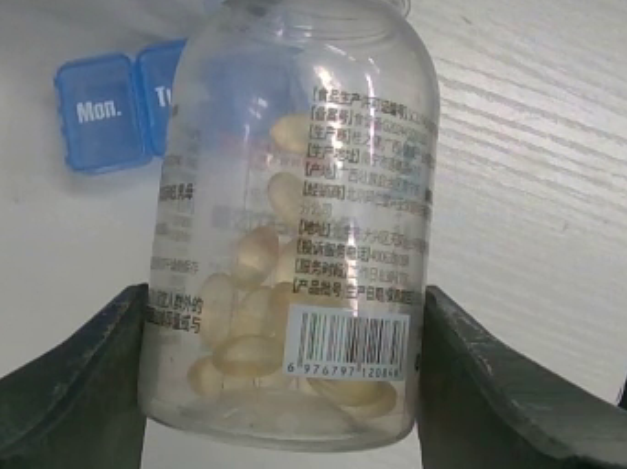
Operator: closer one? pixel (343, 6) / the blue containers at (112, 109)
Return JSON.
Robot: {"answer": "pixel (343, 6)"}
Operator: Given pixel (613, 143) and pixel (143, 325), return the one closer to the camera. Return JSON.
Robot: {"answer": "pixel (143, 325)"}
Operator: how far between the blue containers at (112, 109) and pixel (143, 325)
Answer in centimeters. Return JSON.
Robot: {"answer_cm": 13.3}
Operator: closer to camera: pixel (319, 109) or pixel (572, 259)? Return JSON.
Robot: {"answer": "pixel (319, 109)"}
